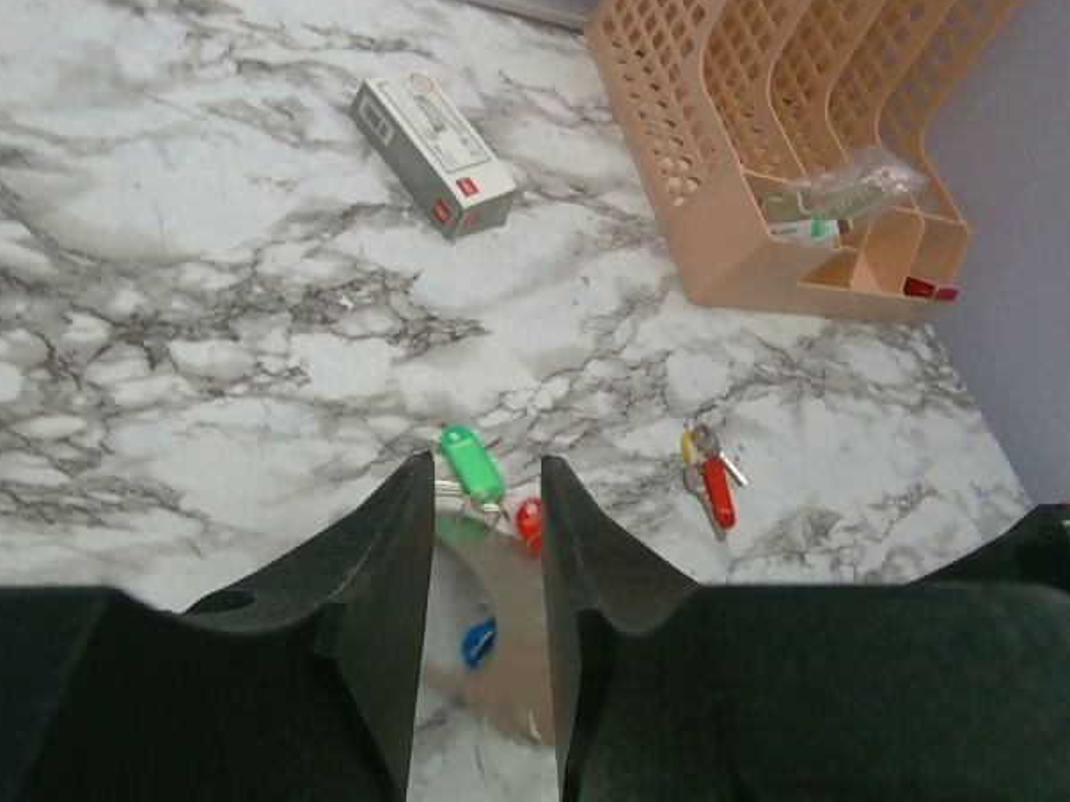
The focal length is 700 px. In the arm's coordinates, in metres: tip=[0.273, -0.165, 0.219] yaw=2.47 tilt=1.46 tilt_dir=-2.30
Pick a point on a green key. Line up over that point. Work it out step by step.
Green key: pixel (471, 463)
Where the gripper would land: (287, 654)
Error right in the picture ≈ 0.080 m
Error up in the picture ≈ 0.106 m
Picture right, in the arm's axes = (cos(yaw), sin(yaw)) = (cos(2.47), sin(2.47)) = (-0.783, 0.622)
Picture up, in the arm's axes = (-sin(yaw), cos(yaw)) = (-0.622, -0.783)
Move = error right × picture right + error up × picture up = 0.080 × (-0.783, 0.622) + 0.106 × (-0.622, -0.783) = (-0.129, -0.033) m
Goal = tip + move = (0.273, -0.165) + (-0.129, -0.033) = (0.144, -0.198) m
Length of the move = √((-0.129)² + (-0.033)²) = 0.133 m
Lined up to begin with (within 0.02 m)? 0.133 ≥ 0.02, so no
